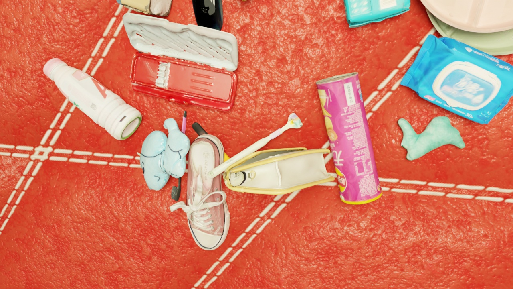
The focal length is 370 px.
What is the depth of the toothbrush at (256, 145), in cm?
63.7
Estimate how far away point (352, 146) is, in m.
0.582
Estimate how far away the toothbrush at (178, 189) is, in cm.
72.0
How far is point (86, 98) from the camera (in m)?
0.658
